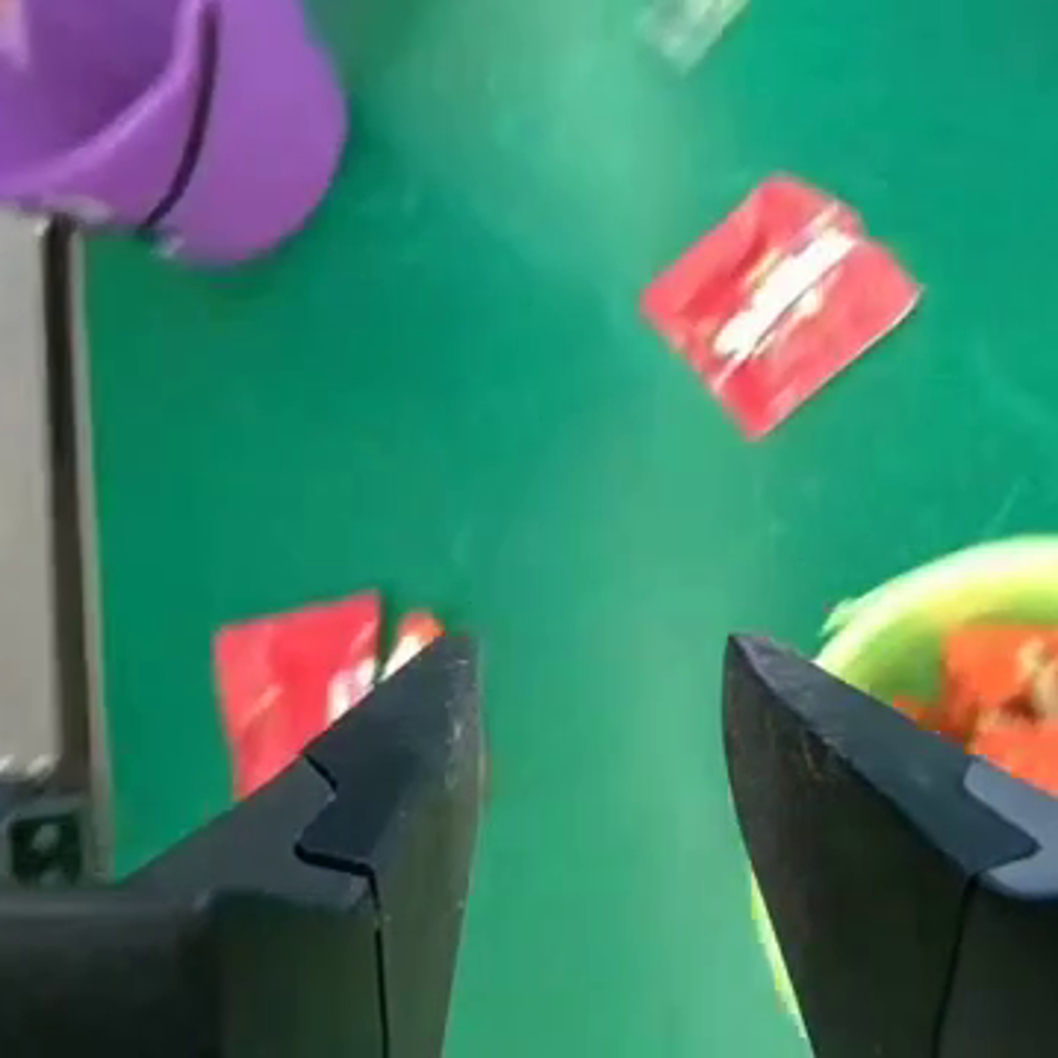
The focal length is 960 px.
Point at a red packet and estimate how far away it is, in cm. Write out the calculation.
Location: (785, 293)
Edges: (696, 369), (859, 228)
Span in the image = √((859 − 696)² + (369 − 228)²) = 216 px
Real span ≈ 7.8 cm
Depth = focal length × real span / span in the image = 960 × 7.8 / 216 = 34.7 cm
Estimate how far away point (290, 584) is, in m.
0.414
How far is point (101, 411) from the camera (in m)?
0.464
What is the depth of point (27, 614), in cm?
146.4
